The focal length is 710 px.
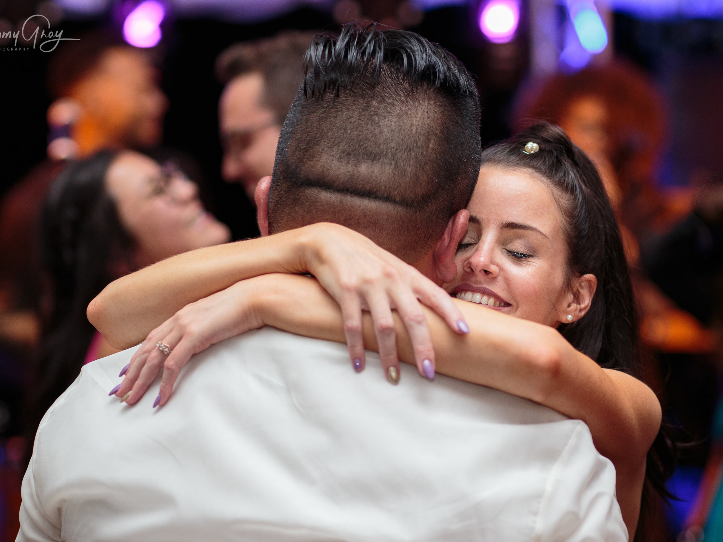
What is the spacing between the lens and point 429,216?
118 centimetres

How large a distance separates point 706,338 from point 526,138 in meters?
3.35

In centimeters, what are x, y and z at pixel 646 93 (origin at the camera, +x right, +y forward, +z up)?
(167, 415, 104)

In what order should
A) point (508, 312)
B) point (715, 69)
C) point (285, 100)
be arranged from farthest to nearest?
point (715, 69) → point (285, 100) → point (508, 312)

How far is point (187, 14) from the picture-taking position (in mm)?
5743

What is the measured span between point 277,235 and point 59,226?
170 cm

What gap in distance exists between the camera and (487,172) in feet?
5.16

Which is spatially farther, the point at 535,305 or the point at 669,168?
the point at 669,168

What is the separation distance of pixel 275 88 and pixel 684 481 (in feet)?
13.7

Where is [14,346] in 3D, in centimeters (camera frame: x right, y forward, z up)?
(-189, 386, -41)

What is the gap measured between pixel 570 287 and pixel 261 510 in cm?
95

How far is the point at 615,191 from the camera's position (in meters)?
3.38

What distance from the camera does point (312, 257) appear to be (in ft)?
3.52

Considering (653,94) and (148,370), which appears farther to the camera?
(653,94)

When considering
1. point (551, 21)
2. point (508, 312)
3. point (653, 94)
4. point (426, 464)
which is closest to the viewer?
point (426, 464)

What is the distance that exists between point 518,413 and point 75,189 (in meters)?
2.07

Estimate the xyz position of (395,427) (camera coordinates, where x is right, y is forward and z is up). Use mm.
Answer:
(46, 969, -214)

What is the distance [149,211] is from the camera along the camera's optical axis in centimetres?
256

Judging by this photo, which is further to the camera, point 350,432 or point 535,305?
point 535,305

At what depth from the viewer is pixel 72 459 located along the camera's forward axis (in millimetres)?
1046

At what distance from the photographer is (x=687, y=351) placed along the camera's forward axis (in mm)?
4704

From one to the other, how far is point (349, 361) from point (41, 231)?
1981 mm

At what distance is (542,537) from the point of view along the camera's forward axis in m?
0.94
